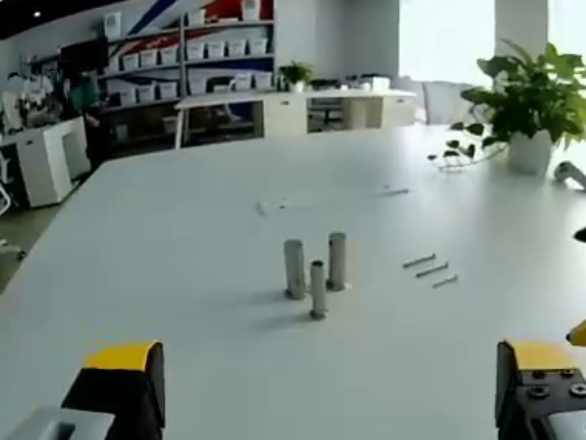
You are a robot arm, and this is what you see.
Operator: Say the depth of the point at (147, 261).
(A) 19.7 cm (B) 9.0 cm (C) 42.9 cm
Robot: C
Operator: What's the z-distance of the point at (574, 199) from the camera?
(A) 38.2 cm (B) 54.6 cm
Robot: B
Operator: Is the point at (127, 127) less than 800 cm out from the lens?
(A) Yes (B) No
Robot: A
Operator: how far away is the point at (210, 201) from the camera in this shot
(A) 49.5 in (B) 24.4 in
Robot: B
